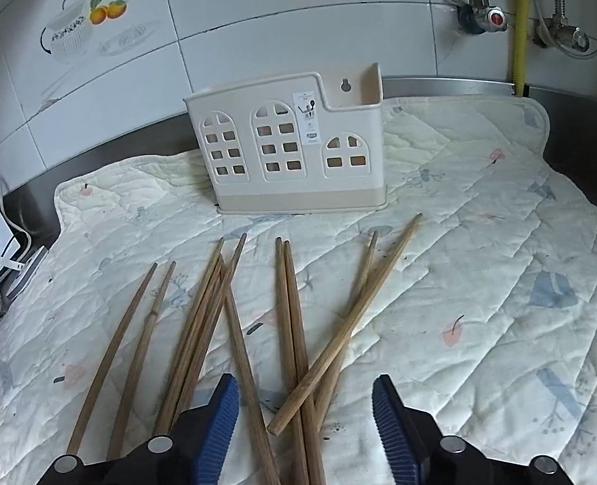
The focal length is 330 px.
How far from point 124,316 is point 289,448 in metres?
0.192

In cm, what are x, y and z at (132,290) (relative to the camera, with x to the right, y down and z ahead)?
(-16.2, 4.2, 29.2)

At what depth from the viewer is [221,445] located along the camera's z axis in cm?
8.2

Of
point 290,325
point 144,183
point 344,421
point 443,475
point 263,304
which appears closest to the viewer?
point 443,475

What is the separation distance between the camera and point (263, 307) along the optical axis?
0.790ft

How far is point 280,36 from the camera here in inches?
14.73

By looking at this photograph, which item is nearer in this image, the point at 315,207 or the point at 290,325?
the point at 290,325

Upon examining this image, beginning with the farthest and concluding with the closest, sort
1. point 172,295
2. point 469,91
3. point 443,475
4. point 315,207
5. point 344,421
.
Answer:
point 469,91, point 315,207, point 172,295, point 344,421, point 443,475

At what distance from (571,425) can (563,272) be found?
13.4cm

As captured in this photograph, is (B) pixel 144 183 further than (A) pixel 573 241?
Yes

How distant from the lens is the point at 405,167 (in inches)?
15.66

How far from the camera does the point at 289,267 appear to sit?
0.267 meters

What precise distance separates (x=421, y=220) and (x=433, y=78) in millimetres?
214

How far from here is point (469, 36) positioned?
0.344 m

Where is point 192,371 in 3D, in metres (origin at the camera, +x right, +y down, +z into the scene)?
(-0.070, 0.082, 0.197)

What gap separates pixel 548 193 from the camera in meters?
0.311

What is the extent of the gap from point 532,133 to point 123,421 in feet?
1.846

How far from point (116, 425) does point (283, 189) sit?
262mm

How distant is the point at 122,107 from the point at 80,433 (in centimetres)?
44.4

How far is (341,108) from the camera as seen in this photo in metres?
0.278

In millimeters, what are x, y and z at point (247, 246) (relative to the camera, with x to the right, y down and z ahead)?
(-49, 3, 316)

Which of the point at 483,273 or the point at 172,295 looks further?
the point at 172,295

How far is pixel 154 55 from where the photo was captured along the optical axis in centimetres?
38.5
